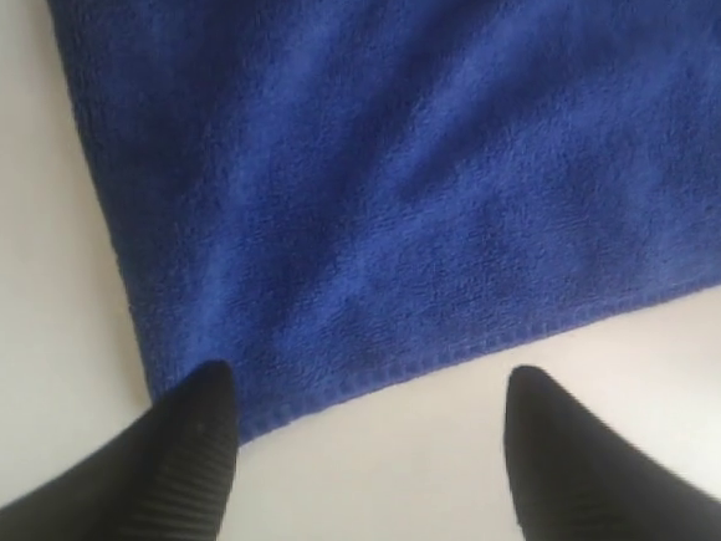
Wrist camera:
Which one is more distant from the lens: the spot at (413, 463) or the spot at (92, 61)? spot at (413, 463)
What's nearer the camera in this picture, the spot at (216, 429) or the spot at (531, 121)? spot at (216, 429)
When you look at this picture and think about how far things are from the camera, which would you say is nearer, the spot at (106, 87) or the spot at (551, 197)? spot at (106, 87)
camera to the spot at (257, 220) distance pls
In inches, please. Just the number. 6.3
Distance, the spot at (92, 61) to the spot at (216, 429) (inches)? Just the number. 3.8
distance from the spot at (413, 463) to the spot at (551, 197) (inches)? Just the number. 3.5
